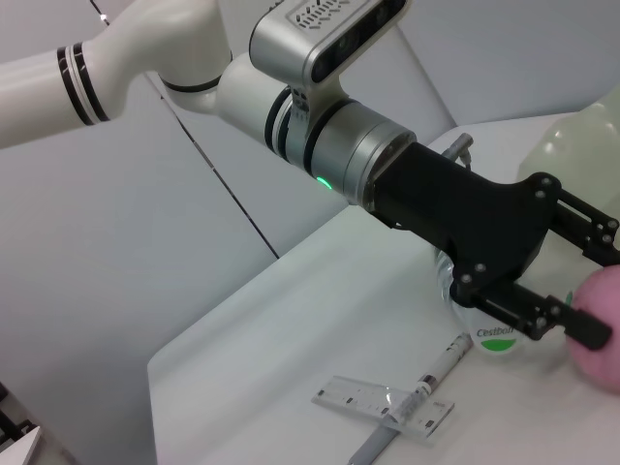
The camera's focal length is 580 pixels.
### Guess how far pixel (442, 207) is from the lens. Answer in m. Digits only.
0.327

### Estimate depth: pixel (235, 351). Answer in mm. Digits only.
666

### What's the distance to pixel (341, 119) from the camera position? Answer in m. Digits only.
0.353

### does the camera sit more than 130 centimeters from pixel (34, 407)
Nope

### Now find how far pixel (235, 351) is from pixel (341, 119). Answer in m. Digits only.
0.387

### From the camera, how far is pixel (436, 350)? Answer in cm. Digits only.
44.0

